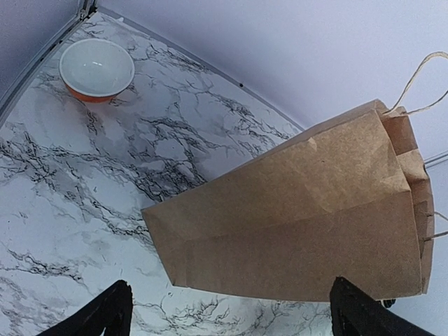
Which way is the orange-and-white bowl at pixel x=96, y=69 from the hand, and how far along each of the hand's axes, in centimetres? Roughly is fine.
Left by 21cm; up by 11cm; forward by 29cm.
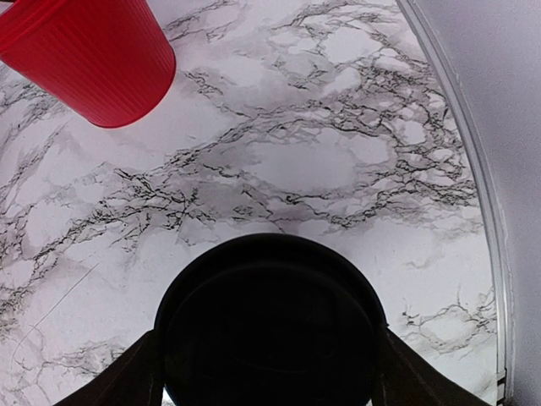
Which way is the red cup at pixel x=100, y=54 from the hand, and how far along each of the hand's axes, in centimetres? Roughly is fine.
Left by 10cm; up by 11cm; forward by 11cm.
